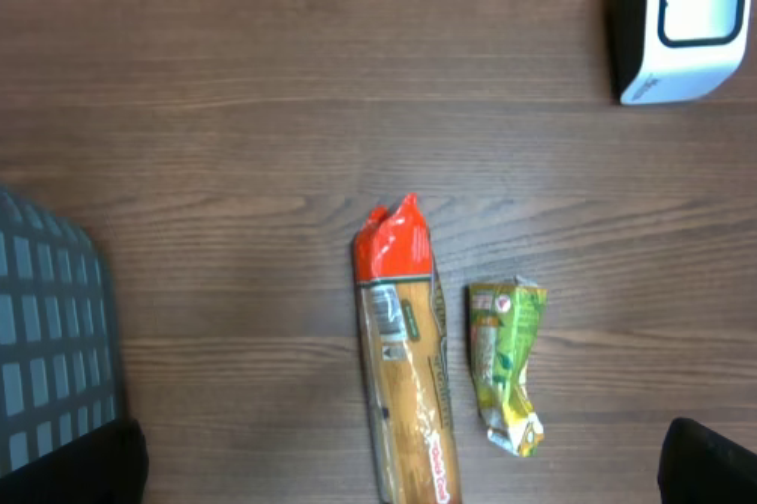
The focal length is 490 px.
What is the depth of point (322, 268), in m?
0.43
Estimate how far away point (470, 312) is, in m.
0.41
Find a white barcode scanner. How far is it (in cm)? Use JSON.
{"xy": [679, 45], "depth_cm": 39.6}
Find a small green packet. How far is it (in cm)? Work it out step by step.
Position in the image: (507, 306)
Opposite edges: (507, 283), (507, 450)
Size in the image = 450 - 283 = 167 px
Physical size ≈ 13.1 cm
Depth = focal length · physical size / size in the image = 490 · 13.1 / 167 = 38.4 cm
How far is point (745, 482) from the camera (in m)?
0.07
